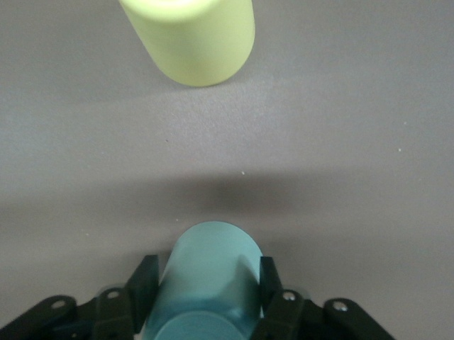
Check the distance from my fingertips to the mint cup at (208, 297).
Around 4.5 centimeters to the mint cup at (208, 297).
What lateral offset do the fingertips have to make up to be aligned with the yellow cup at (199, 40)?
Estimate: 0.3 centimeters to the left.
